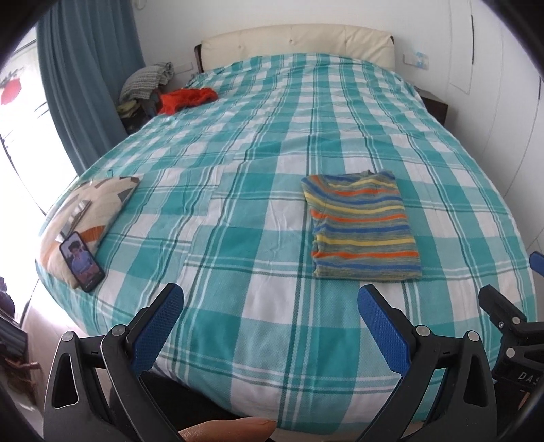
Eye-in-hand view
- What distance is the point at (238,355) from the camera at in cm?
- 25.5 cm
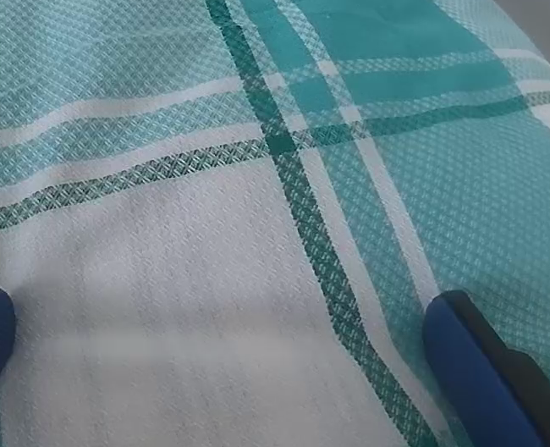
- What distance is the point at (178,123) from the camera at in cm?
- 12.0 cm
